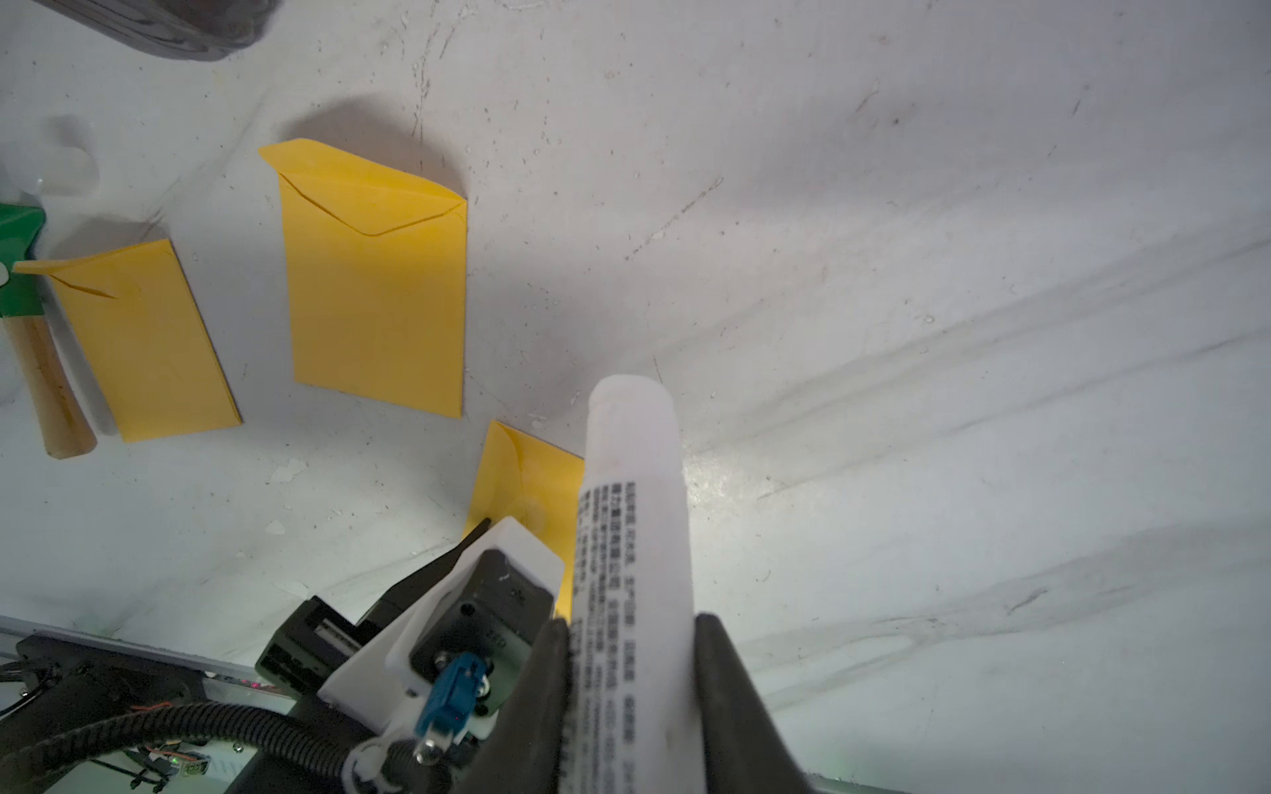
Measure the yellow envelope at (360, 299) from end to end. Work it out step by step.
Actual size ~ 12.2 cm
Opposite edges: (358, 394), (364, 159)
Size in the image = sqrt((364 - 358)**2 + (394 - 159)**2) = 235 px
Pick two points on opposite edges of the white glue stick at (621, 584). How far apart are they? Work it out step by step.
Actual size ~ 2.2 cm
Opposite edges: (574, 584), (691, 584)
Size in the image = 691 - 574 = 117 px
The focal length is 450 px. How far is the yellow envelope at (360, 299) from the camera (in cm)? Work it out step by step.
Depth = focal length * actual size / size in the image = 450 * 12.2 / 235 = 23.4 cm
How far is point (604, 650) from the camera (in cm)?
7.6
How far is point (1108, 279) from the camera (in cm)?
18.0
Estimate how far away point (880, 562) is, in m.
0.230
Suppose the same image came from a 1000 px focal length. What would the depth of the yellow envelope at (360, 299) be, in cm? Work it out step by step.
Depth = focal length * actual size / size in the image = 1000 * 12.2 / 235 = 51.9 cm
